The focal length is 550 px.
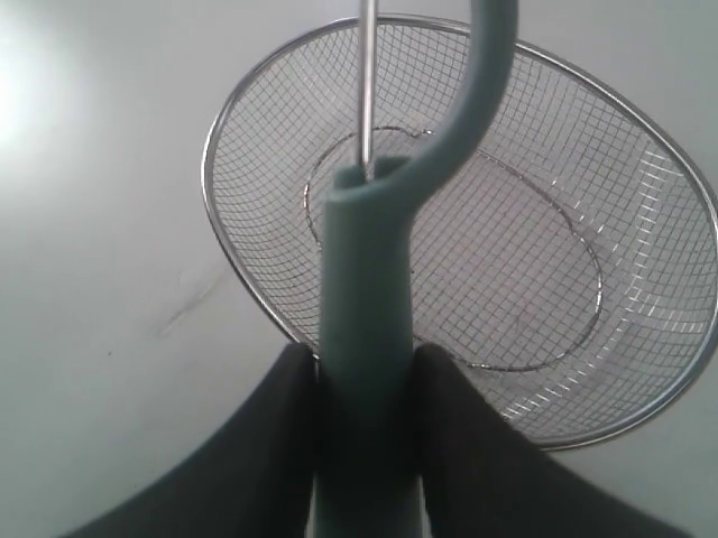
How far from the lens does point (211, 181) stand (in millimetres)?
336

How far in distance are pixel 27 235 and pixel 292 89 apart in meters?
0.237

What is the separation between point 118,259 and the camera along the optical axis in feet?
1.322

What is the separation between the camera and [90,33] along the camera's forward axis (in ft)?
1.680

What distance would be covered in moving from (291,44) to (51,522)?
328 mm

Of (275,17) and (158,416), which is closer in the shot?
(158,416)

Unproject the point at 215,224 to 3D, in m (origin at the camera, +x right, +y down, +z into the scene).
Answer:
(-0.082, -0.012, 0.320)

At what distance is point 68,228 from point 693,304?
16.69 inches

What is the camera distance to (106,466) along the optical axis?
34.1cm

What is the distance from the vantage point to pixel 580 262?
33.2cm

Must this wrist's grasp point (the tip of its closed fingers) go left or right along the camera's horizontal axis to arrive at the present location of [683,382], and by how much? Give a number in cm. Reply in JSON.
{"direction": "right", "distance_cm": 13.7}

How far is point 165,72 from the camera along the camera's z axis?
0.467 m

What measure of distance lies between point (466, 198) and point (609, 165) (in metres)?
0.087

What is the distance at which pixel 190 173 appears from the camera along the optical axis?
1.371 feet

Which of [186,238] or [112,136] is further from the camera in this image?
[112,136]

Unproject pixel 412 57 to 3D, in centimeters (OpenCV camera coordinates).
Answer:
(3.7, -12.5, 37.0)

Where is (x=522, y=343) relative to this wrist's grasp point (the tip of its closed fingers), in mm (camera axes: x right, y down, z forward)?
(95, 25, 199)

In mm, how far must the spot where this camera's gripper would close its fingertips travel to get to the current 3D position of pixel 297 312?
239

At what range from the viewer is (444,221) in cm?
36.2

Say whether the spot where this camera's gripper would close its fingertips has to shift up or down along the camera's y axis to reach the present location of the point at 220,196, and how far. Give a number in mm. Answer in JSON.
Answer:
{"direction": "up", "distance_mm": 62}

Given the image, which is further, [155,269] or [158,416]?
[155,269]

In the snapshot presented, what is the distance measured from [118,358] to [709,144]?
0.403 metres

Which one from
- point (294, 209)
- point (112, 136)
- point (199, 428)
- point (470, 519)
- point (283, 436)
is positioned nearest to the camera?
point (470, 519)

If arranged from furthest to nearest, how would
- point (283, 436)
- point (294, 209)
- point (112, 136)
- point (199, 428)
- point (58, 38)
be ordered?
point (58, 38) > point (112, 136) > point (294, 209) > point (199, 428) > point (283, 436)

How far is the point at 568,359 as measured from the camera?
1.025 ft

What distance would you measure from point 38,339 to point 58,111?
0.202 meters

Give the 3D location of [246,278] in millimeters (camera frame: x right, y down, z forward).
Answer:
(-60, 18, 298)
